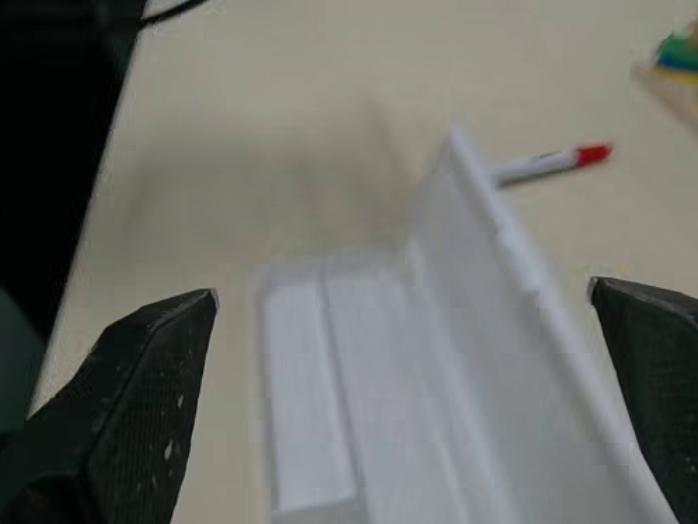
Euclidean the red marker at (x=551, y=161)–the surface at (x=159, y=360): 0.368 m
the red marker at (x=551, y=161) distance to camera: 0.391 m
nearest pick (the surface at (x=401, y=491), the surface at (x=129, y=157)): the surface at (x=401, y=491)
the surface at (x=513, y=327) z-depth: 0.202 m
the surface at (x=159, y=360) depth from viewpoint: 0.076 m
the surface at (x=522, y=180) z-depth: 0.389 m
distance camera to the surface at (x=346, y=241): 0.342 m
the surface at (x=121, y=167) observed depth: 0.398 m
